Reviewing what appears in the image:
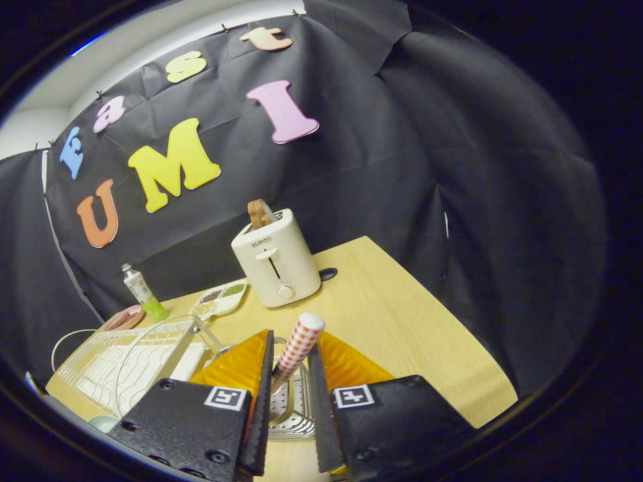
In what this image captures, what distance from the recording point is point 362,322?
0.900ft

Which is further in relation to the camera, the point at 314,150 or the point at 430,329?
the point at 314,150

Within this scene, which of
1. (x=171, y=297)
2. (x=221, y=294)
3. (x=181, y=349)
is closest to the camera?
(x=181, y=349)

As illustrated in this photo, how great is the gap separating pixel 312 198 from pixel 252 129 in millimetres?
347

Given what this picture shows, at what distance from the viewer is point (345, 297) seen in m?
0.354

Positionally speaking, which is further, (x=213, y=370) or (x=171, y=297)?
(x=171, y=297)

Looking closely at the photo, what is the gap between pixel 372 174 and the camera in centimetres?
70.0

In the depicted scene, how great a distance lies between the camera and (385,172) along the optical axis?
27.63 inches

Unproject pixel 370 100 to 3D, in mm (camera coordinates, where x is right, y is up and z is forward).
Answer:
(210, 601, 622)

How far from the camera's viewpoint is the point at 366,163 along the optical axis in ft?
2.259

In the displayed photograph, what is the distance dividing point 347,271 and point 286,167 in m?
0.434

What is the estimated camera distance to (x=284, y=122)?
618 mm

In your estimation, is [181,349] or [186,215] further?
[186,215]

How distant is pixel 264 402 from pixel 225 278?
2.399ft

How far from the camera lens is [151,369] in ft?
0.724

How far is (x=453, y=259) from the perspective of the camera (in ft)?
2.619

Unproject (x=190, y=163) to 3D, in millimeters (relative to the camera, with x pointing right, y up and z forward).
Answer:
(-447, 320, 609)

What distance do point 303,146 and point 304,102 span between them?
0.204m

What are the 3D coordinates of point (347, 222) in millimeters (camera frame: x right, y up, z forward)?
(88, 71, 727)

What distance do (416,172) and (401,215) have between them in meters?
0.199

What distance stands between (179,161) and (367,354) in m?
0.828

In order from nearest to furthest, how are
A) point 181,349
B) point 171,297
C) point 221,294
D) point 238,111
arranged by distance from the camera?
point 181,349 < point 221,294 < point 238,111 < point 171,297

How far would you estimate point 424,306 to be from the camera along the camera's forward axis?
0.855 feet
